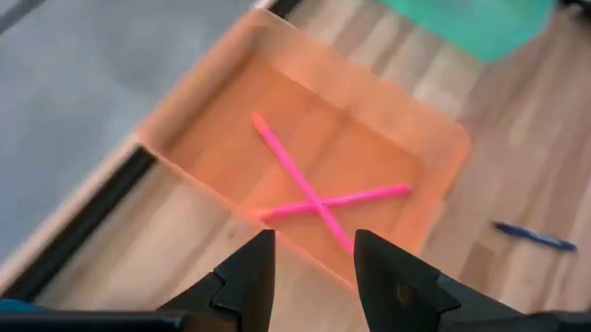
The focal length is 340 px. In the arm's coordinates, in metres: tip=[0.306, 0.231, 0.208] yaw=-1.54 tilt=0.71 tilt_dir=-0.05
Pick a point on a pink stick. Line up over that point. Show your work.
Pink stick: at (289, 164)
Spot straight below the gripper: (285, 291)
Offset right in the picture ≈ 0.004 m
Offset up in the picture ≈ 0.131 m
Picture right, in the arm's axes = (cos(yaw), sin(yaw)) = (cos(-1.54), sin(-1.54)) = (0.031, -1.000)
Picture up, in the arm's axes = (-sin(yaw), cos(yaw)) = (1.000, 0.031)
Move = offset right × picture right + offset up × picture up = 0.004 × (0.031, -1.000) + 0.131 × (1.000, 0.031) = (0.131, 0.000) m
New position = tip + move = (0.306, 0.231) + (0.131, 0.000) = (0.437, 0.231) m
Length of the move = √(0.131² + 0.000²) = 0.131 m
Already lined up (within 0.02 m)? 0.131 ≥ 0.02, so no
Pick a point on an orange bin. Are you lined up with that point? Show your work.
Orange bin: at (366, 139)
Spot straight below the gripper: (285, 291)
Offset right in the picture ≈ 0.092 m
Offset up in the picture ≈ 0.167 m
Picture right, in the arm's axes = (cos(yaw), sin(yaw)) = (cos(-1.54), sin(-1.54)) = (0.031, -1.000)
Picture up, in the arm's axes = (-sin(yaw), cos(yaw)) = (1.000, 0.031)
Move = offset right × picture right + offset up × picture up = 0.092 × (0.031, -1.000) + 0.167 × (1.000, 0.031) = (0.170, -0.087) m
New position = tip + move = (0.306, 0.231) + (0.170, -0.087) = (0.476, 0.144) m
Length of the move = √(0.170² + (-0.087)²) = 0.191 m
Lined up (within 0.02 m)? 0.191 ≥ 0.02, so no
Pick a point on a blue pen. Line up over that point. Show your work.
Blue pen: at (561, 245)
Spot straight below the gripper: (285, 291)
Offset right in the picture ≈ 0.299 m
Offset up in the picture ≈ 0.048 m
Picture right, in the arm's axes = (cos(yaw), sin(yaw)) = (cos(-1.54), sin(-1.54)) = (0.031, -1.000)
Picture up, in the arm's axes = (-sin(yaw), cos(yaw)) = (1.000, 0.031)
Move = offset right × picture right + offset up × picture up = 0.299 × (0.031, -1.000) + 0.048 × (1.000, 0.031) = (0.057, -0.298) m
New position = tip + move = (0.306, 0.231) + (0.057, -0.298) = (0.363, -0.067) m
Length of the move = √(0.057² + (-0.298)²) = 0.303 m
Already lined up (within 0.02 m)? 0.303 ≥ 0.02, so no
